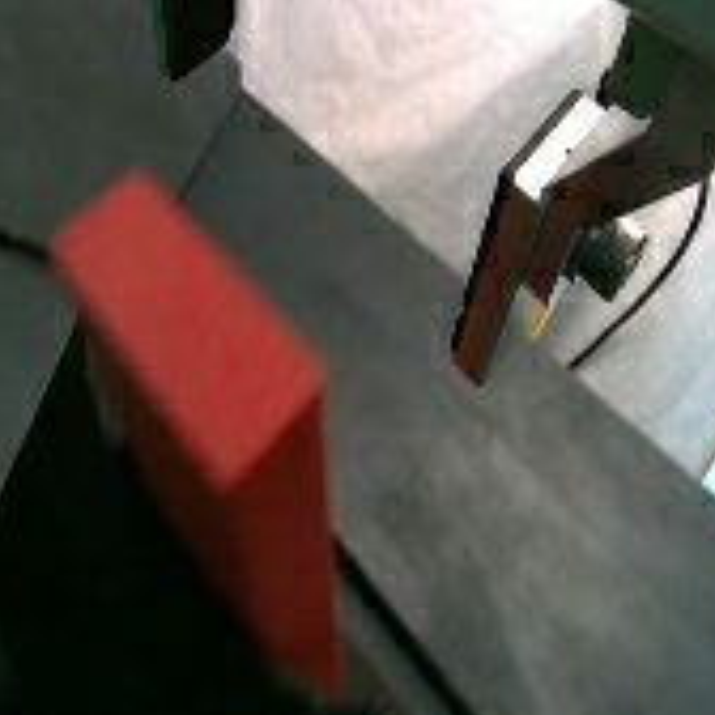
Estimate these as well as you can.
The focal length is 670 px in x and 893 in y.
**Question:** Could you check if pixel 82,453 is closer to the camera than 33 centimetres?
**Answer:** Yes

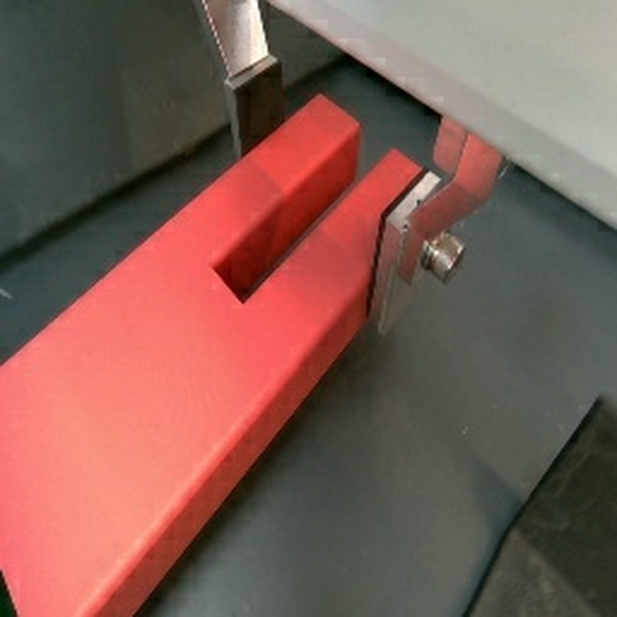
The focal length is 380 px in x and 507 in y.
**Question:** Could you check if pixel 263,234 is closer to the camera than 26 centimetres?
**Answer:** Yes

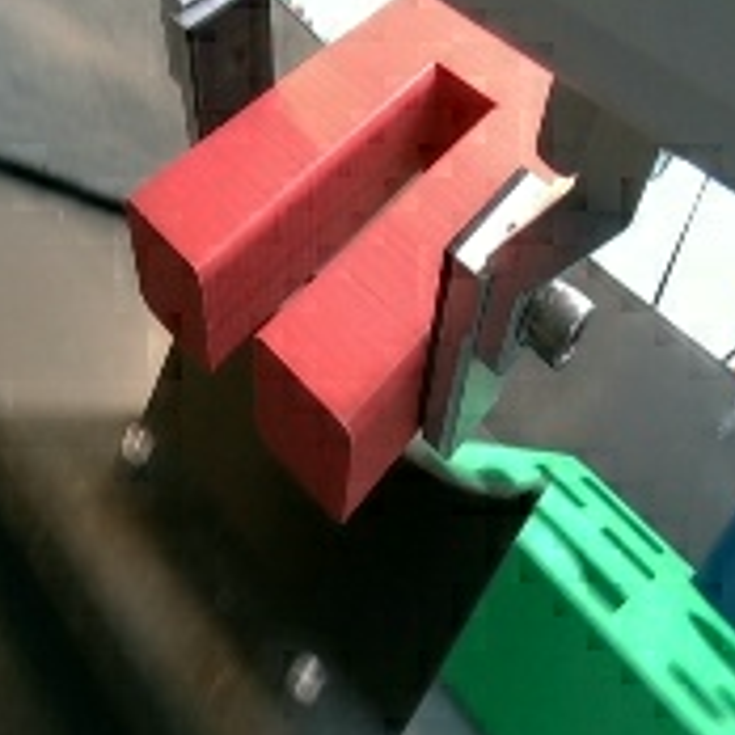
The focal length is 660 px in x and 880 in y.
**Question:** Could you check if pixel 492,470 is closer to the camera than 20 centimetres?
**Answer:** No

